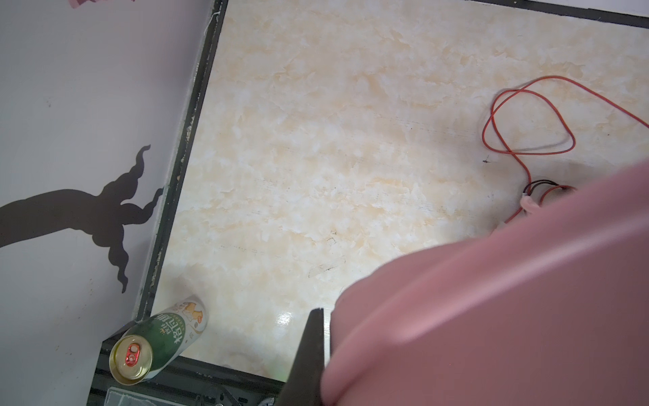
The width across the green can at (154, 341) works out to 0.06 metres.
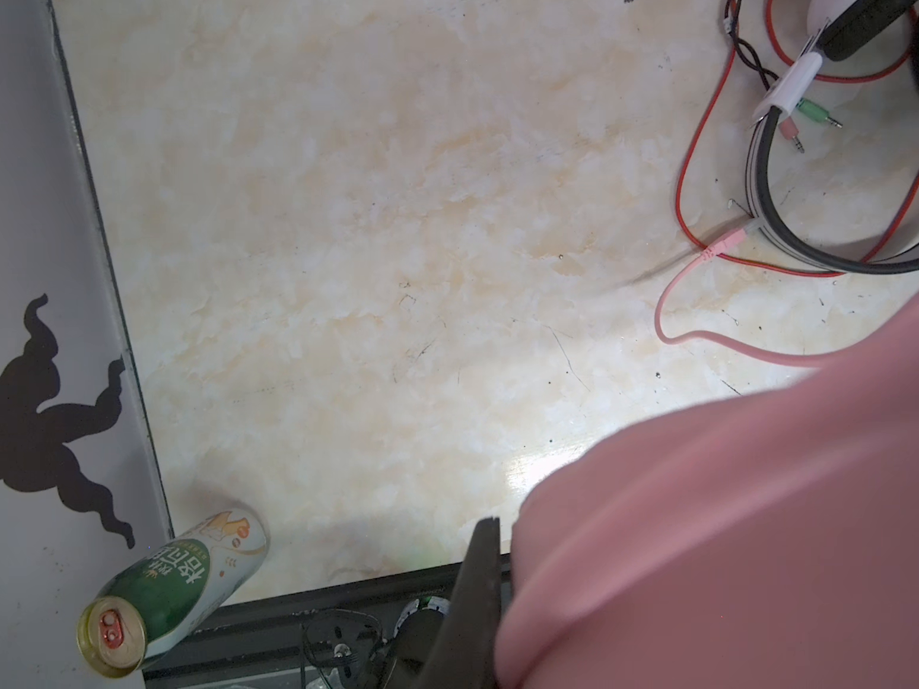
The width across the green drink can at (159, 598) works out to 0.06 metres.
